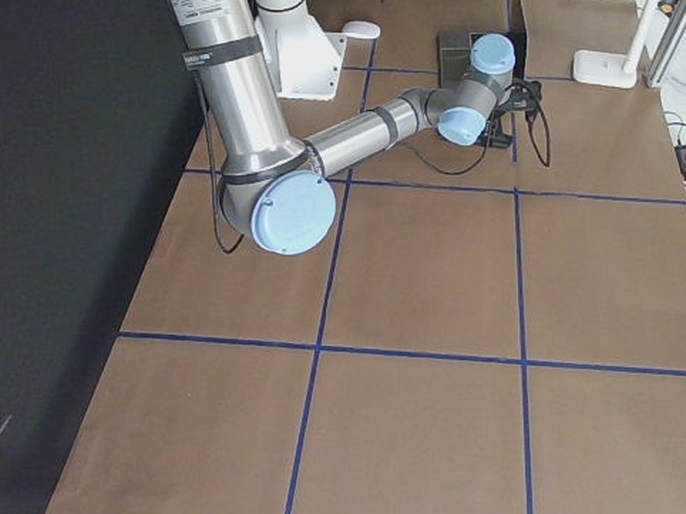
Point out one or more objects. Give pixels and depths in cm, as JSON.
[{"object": "grey laptop", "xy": [454, 50], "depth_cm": 150.9}, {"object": "white computer mouse", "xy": [357, 29], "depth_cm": 155.3}]
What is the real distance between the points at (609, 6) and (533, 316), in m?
1.094
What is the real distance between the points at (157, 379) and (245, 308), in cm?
20.0
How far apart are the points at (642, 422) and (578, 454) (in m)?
0.136
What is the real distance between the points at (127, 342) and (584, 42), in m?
1.406
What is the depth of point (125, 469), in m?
0.903
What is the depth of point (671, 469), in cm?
90.2
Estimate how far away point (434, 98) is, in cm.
97.1
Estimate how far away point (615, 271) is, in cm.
111.9
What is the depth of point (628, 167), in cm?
128.6
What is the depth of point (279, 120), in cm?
68.1
